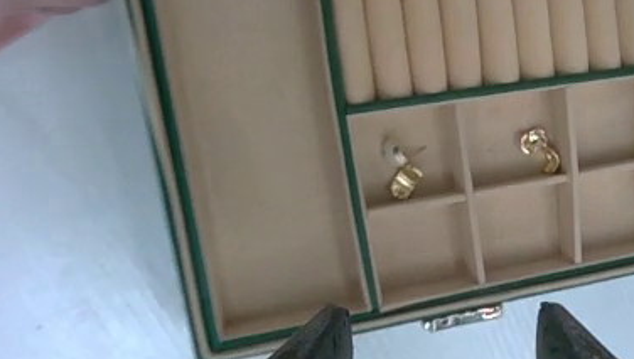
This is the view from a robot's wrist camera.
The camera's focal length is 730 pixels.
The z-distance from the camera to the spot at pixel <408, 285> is 31 centimetres.
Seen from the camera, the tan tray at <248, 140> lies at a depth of 30 centimetres.
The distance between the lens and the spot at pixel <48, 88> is 34 centimetres.
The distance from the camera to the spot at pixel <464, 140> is 30 centimetres.
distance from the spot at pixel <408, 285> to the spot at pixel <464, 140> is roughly 7 centimetres
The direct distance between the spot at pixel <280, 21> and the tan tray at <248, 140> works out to 5 centimetres.
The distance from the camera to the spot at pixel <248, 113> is 30 centimetres.
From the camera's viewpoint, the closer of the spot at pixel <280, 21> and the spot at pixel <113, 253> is the spot at pixel <280, 21>.
